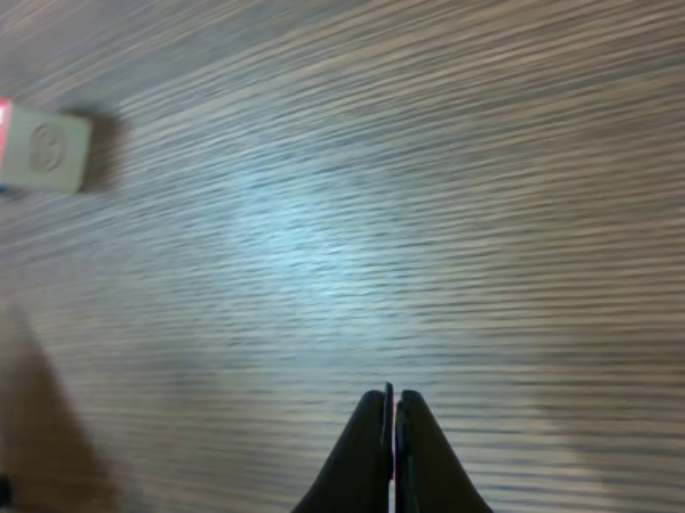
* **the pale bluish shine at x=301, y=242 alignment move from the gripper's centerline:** left: 0.027 meters, then up: 0.002 meters
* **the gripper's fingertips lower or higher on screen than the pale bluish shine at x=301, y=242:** lower
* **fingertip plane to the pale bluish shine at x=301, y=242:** 0.066 meters
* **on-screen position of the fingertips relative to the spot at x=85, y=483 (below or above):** above
